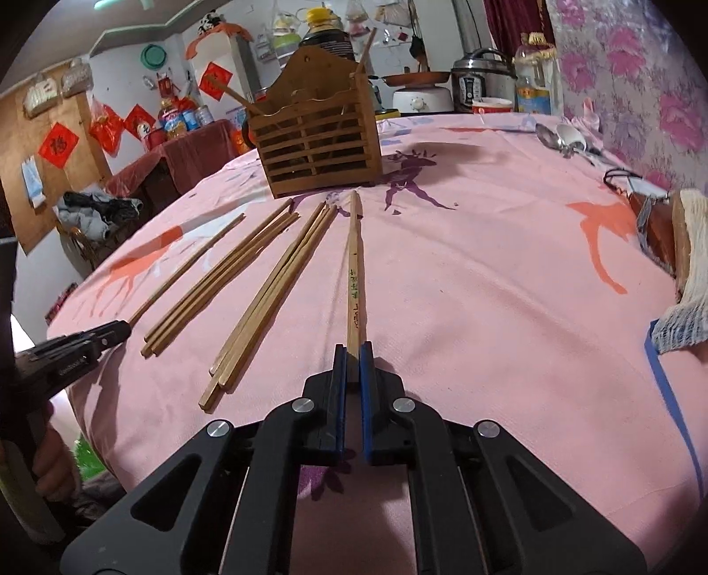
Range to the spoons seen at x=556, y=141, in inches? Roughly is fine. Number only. 14
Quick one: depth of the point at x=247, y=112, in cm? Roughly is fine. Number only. 27
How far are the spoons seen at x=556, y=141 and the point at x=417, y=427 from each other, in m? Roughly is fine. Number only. 0.54
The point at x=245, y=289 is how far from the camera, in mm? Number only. 196
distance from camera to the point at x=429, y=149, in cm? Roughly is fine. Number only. 37
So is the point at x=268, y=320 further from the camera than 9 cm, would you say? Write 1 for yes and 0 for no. 1
